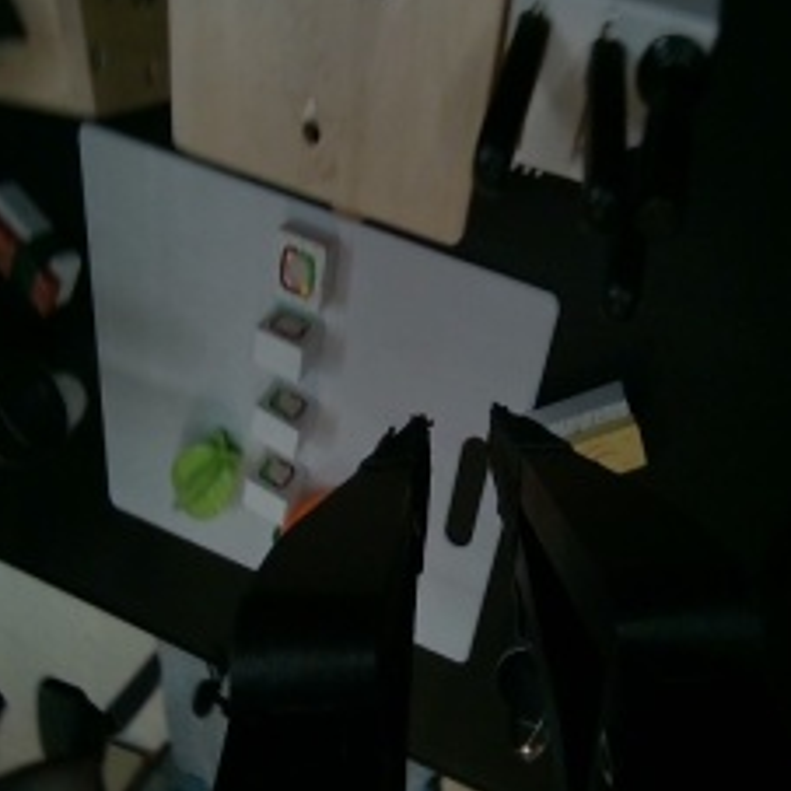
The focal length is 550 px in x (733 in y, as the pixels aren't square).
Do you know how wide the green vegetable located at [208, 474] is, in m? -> About 0.054 m across.
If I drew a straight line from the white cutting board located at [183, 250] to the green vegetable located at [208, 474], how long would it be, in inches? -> It comes to 5.2 in.
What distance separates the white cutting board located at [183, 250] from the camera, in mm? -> 412 mm from the camera.
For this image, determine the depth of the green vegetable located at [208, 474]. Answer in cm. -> Around 43.7 cm.
